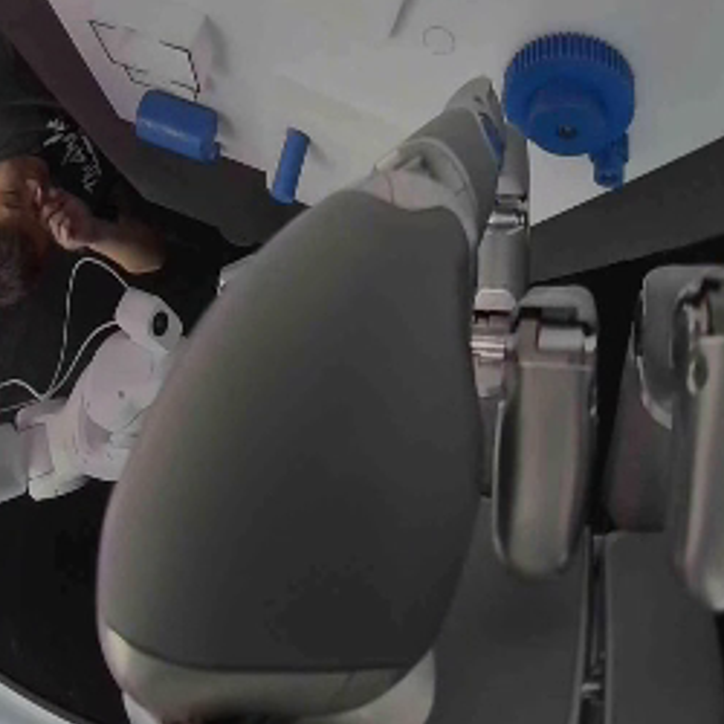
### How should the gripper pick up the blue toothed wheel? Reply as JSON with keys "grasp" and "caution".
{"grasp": "pinch across opposite sides of the rim or hold the raised hub", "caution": "use a gentle grip so the teeth aren't damaged"}

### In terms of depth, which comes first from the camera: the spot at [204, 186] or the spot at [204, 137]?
The spot at [204, 137], by the look of it.

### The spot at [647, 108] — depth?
5.2 in.

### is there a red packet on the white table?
No, none in view.

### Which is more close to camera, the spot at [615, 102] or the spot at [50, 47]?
Going with the spot at [615, 102].

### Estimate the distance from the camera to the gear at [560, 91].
Around 5.0 in.

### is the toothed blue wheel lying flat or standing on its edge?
Lying flat.

